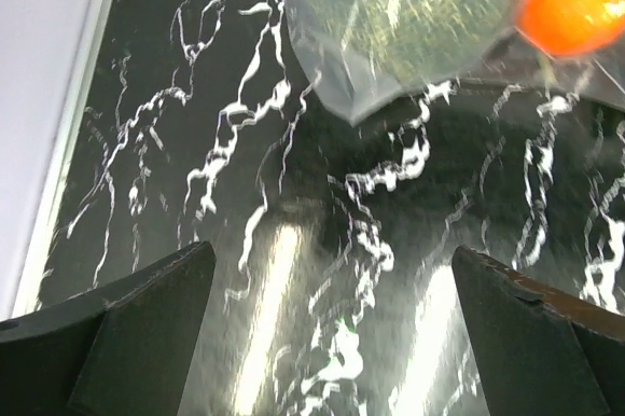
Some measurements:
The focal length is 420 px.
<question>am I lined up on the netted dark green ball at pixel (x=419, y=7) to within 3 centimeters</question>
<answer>No.</answer>
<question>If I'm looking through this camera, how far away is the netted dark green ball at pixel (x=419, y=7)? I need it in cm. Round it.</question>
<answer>19 centimeters.</answer>
